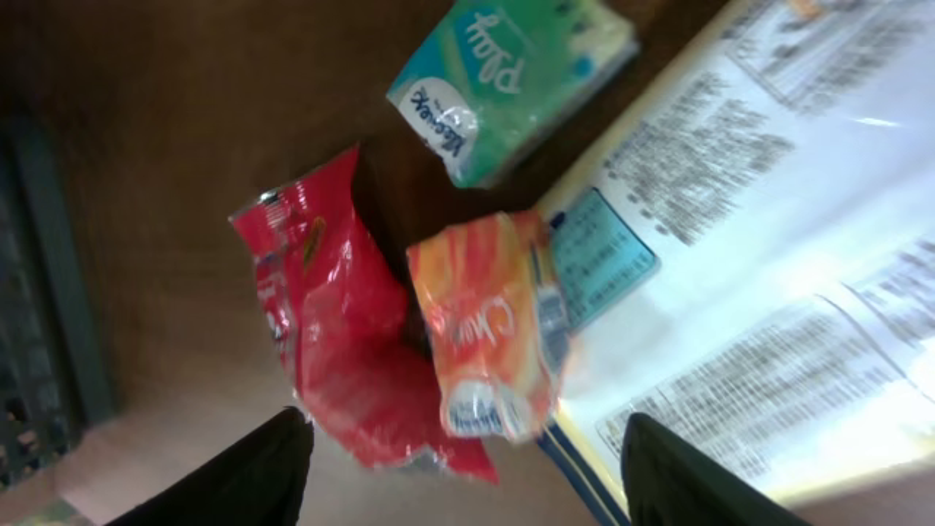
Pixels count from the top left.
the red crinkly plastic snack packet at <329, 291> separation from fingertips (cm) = 11
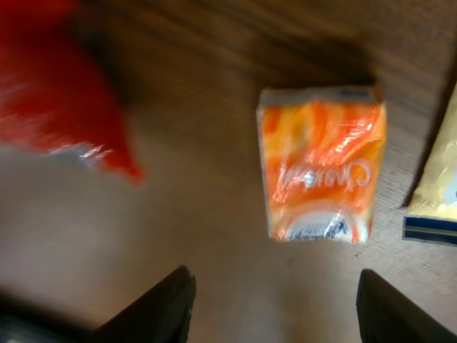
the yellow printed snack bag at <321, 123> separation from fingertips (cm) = 6
